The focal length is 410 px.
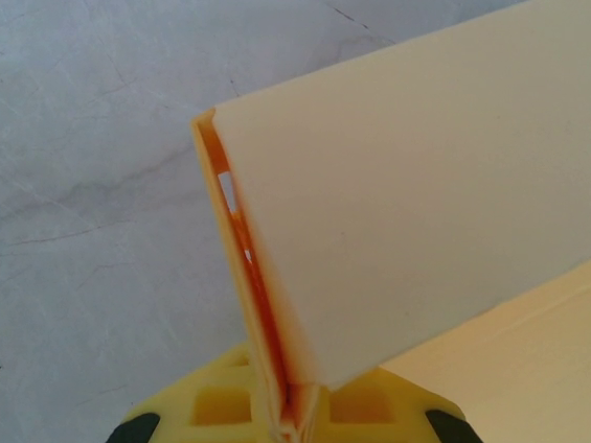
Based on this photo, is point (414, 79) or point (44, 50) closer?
point (414, 79)

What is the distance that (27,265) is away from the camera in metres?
0.14

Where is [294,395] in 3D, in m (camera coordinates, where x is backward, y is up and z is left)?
(-0.069, -0.029, 0.000)

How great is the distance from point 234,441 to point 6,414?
4.63 inches

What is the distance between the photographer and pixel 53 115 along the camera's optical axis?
157 millimetres

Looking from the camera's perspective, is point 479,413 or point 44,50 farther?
point 44,50

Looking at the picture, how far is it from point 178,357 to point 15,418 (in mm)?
54

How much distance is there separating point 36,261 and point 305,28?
142 mm

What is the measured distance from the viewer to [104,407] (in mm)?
134

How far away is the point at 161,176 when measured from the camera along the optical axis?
155 millimetres

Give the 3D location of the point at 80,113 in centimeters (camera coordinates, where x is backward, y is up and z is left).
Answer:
(-15.8, 4.3, 8.5)

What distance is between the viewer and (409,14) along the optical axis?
18.4cm

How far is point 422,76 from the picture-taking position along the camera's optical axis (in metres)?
0.09

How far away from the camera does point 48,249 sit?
0.475 feet

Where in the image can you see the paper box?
(430, 201)

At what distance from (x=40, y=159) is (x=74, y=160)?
0.01 metres

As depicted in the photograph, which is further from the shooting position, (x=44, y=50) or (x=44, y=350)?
(x=44, y=50)

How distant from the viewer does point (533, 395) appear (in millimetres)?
141
